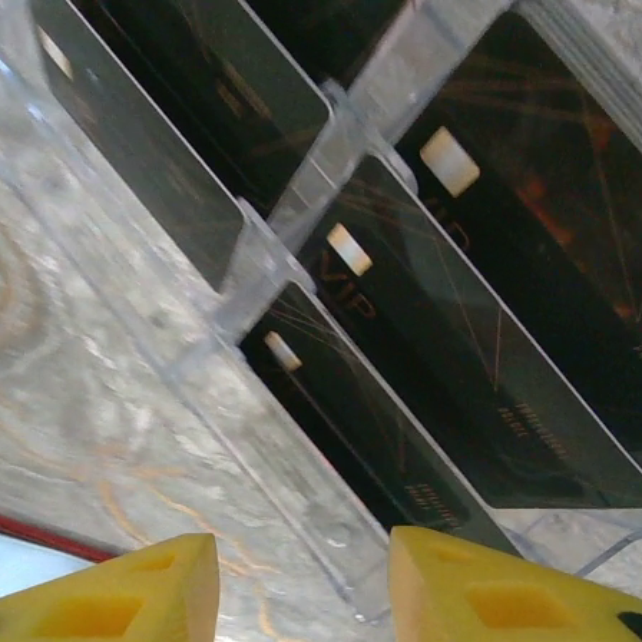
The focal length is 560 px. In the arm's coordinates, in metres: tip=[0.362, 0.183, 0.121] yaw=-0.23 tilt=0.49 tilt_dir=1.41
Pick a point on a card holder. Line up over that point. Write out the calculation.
Card holder: pixel (396, 283)
Where the gripper would land: (312, 460)
Gap right in the image ≈ 0.020 m
Gap up in the image ≈ 0.049 m
Image right, in the arm's axes = (cos(yaw), sin(yaw)) = (cos(-0.23), sin(-0.23)) = (0.974, -0.228)
Image up, in the arm's axes = (-sin(yaw), cos(yaw)) = (0.228, 0.974)
Move = gap right · image right + gap up · image up = 0.020 · (0.974, -0.228) + 0.049 · (0.228, 0.974) = (0.031, 0.043) m
New position = tip + move = (0.362, 0.183) + (0.031, 0.043) = (0.393, 0.226) m
Distance to move = √(0.031² + 0.043²) = 0.053 m
Lined up before moving (within 0.02 m)? 0.053 ≥ 0.02, so no
